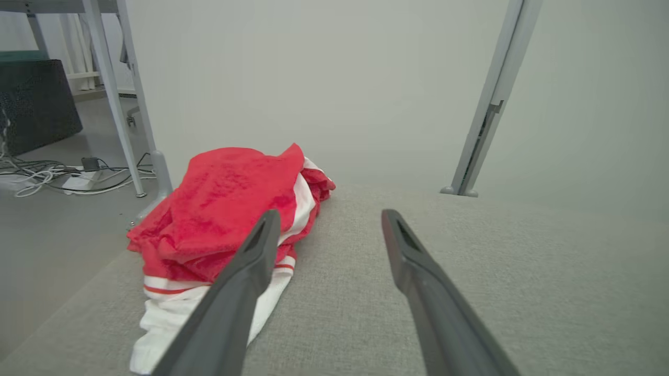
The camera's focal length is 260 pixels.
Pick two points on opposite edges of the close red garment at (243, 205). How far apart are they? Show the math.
Actual size ≈ 23.1 cm
Opposite edges: (130, 242), (328, 179)
Size in pixels = √((328 − 130)² + (242 − 179)²) = 208 px
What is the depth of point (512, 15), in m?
0.567
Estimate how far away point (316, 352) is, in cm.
18.6
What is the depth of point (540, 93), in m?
0.630
